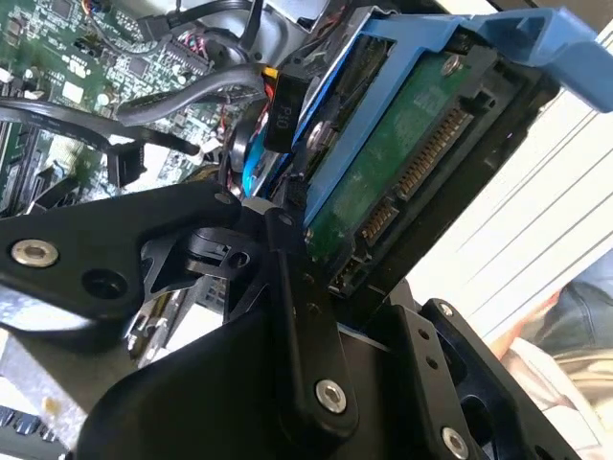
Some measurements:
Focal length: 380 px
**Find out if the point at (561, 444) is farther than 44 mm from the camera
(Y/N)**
Y.

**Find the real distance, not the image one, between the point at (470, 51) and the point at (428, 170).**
28 mm.

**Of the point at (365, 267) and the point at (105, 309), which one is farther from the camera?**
The point at (365, 267).

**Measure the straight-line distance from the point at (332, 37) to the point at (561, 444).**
191 mm.

